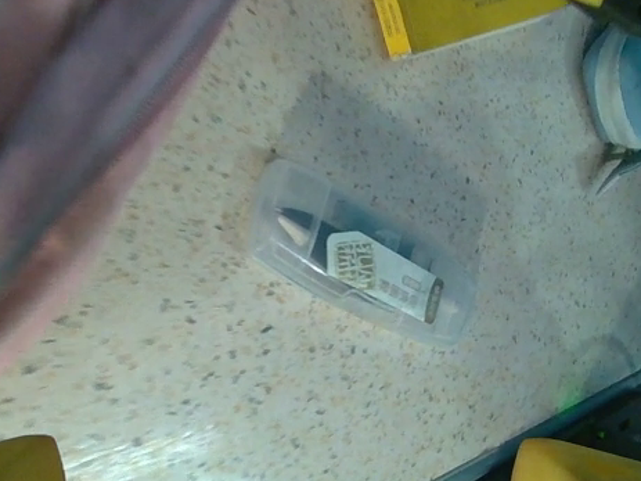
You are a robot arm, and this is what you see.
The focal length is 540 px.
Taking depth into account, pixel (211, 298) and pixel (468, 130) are 17.7 centimeters apart.
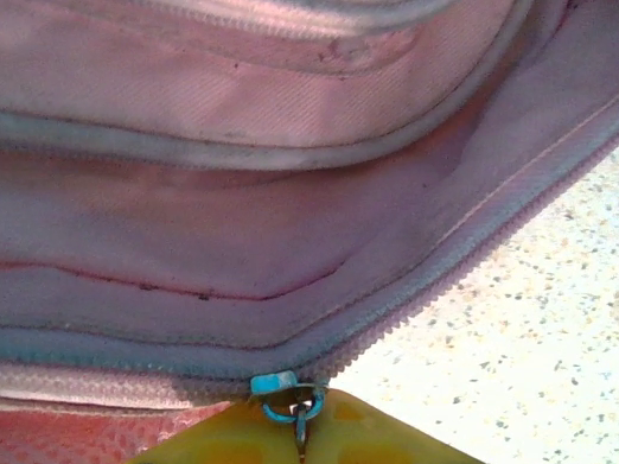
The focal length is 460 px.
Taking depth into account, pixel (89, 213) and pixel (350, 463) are 9.8 centimeters apart.
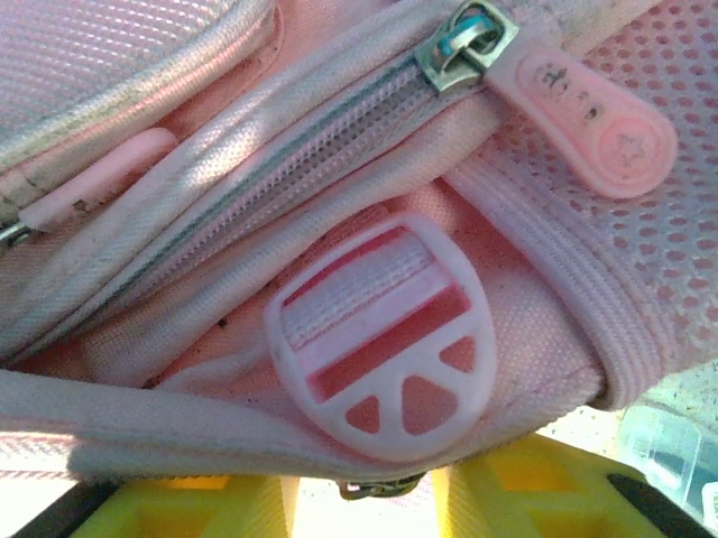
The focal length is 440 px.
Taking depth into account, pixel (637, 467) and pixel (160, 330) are 20.7 centimeters apart.
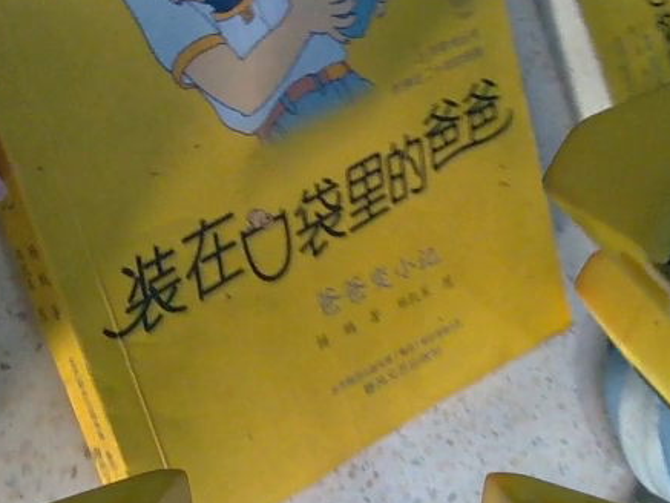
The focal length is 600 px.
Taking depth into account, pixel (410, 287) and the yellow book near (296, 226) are 3.8 centimeters apart.
